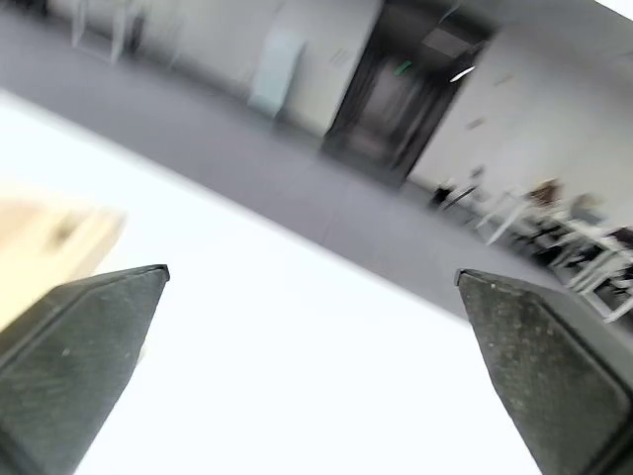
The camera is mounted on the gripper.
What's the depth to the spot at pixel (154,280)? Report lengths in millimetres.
The spot at pixel (154,280) sits about 88 millimetres away.
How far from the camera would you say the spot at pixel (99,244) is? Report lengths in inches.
Depth: 10.5 inches.
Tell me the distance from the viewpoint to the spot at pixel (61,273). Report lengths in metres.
0.218 metres or so.
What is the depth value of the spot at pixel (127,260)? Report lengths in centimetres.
It's 28.3 centimetres away.
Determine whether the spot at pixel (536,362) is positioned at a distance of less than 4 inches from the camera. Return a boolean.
True
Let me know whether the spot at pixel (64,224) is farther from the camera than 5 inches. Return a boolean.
True
